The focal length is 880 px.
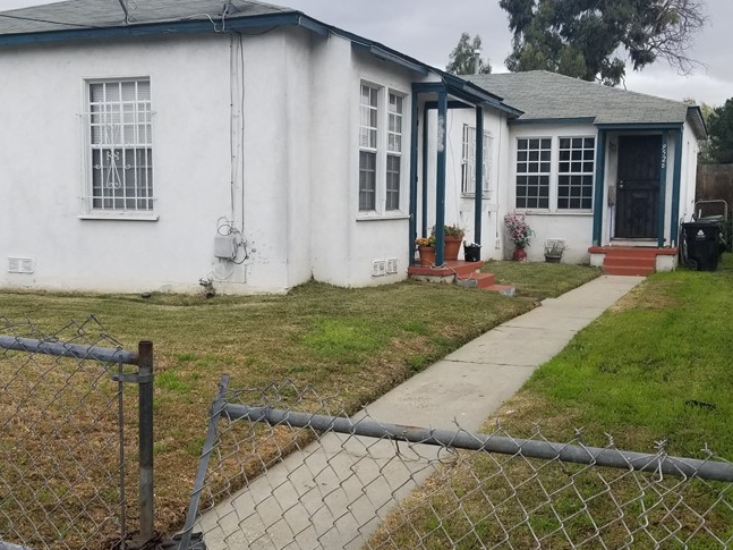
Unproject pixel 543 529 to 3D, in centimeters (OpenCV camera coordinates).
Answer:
(81, 117, 404)

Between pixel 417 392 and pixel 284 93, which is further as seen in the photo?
pixel 284 93

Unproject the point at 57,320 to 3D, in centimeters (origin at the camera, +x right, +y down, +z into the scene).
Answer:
(-324, 48, 931)

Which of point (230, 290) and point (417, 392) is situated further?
point (230, 290)

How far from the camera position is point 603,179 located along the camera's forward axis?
1911 centimetres

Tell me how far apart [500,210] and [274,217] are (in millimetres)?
9238

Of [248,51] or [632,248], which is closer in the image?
[248,51]

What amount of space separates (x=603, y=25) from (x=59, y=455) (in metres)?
35.6

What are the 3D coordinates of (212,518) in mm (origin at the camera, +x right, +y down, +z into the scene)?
(-762, 1206, 4365)

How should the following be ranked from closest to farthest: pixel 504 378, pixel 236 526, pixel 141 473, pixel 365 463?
pixel 141 473
pixel 236 526
pixel 365 463
pixel 504 378

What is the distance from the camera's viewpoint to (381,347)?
26.4ft

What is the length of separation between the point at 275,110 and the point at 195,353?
4.67m

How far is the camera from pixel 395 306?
10421 millimetres

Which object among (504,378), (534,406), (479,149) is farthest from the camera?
(479,149)

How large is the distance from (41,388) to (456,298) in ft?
21.1

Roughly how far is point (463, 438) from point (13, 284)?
12046 millimetres

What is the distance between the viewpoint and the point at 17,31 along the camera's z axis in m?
12.4

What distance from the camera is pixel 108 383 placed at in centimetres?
638

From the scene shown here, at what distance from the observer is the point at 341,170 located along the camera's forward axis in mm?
11887

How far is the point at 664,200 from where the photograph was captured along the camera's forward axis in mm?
19005

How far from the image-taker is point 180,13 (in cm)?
1184

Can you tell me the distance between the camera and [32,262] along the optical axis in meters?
12.8

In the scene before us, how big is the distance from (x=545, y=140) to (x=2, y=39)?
11.9m
